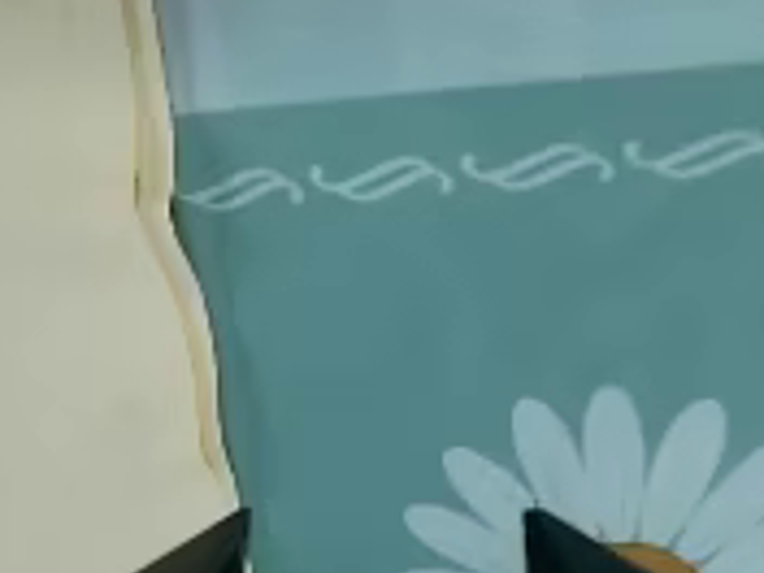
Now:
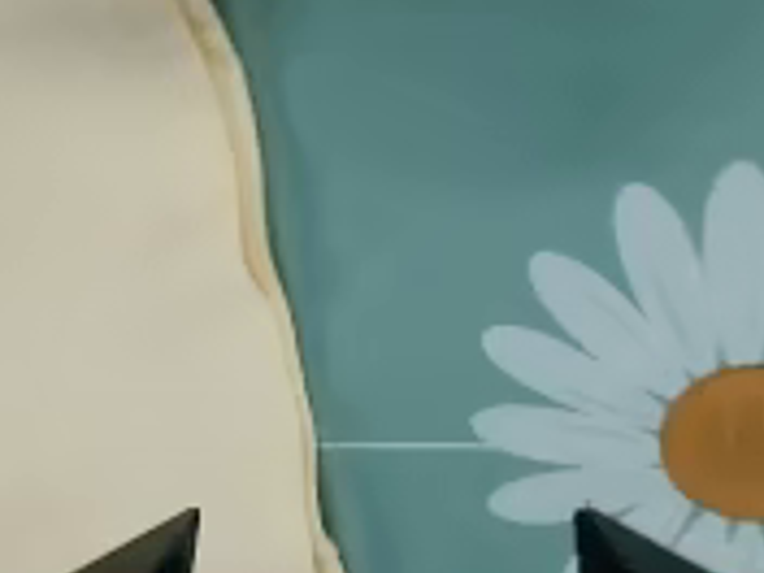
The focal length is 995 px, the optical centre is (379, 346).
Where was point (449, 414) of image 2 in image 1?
out of view
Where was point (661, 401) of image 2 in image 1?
hidden
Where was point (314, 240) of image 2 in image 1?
[261, 431]
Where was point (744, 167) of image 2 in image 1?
[613, 390]
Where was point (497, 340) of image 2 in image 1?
[416, 517]
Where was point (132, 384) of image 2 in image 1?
[88, 547]
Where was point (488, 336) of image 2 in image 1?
[409, 513]
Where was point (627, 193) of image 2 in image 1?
[521, 404]
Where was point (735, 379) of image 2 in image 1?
[614, 550]
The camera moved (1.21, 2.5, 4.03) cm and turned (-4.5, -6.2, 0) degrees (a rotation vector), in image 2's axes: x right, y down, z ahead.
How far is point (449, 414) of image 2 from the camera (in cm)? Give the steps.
Same point in image 1: out of view, so can't triangulate
Depth ≈ 23.0 cm
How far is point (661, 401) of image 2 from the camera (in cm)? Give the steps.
Same point in image 1: hidden, so can't triangulate
Depth ≈ 21.1 cm
